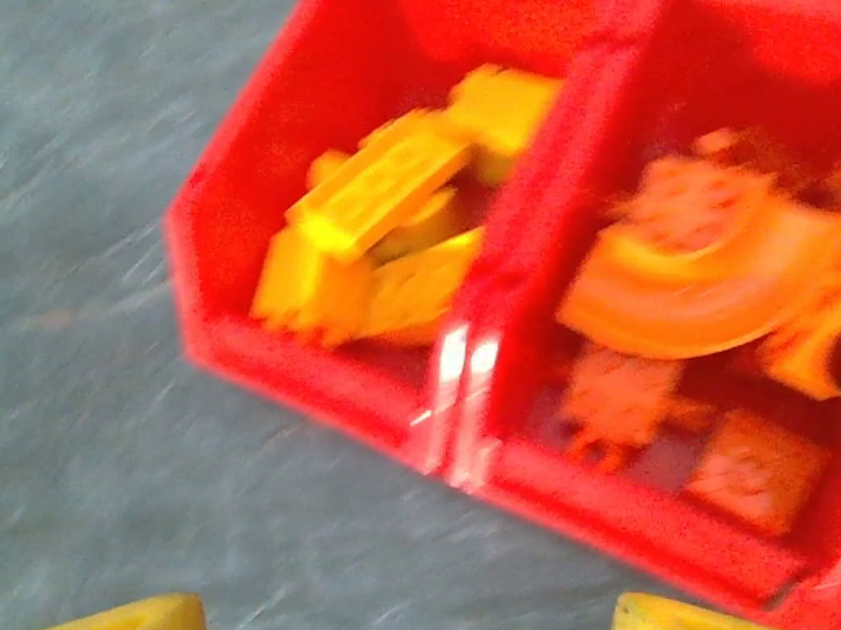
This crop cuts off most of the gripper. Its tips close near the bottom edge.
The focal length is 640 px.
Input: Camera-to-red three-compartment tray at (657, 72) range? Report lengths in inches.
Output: 8.4 inches.
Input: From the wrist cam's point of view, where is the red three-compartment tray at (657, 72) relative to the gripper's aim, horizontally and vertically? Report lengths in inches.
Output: Right: 3.3 inches; up: 2.9 inches.
